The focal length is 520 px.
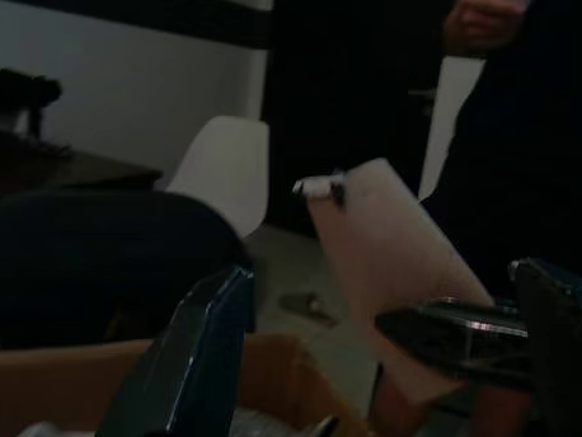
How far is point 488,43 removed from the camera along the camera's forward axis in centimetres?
83.9

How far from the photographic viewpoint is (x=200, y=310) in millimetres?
88

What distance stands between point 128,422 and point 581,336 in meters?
0.07

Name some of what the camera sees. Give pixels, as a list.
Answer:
- card (384, 249)

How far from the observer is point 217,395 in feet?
0.28

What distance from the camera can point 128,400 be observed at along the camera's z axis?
73 mm

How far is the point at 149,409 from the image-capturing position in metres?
0.07

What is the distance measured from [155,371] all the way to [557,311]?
0.07 metres

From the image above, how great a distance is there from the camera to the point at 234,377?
0.10 m

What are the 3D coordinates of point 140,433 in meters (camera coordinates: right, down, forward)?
(-0.019, 0.027, 0.068)

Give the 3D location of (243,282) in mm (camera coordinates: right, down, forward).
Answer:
(-9, 12, 102)

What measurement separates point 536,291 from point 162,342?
0.218ft

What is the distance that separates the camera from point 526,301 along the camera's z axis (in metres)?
0.10

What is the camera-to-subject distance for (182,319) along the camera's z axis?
87mm

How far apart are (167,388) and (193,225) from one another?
2.538 feet
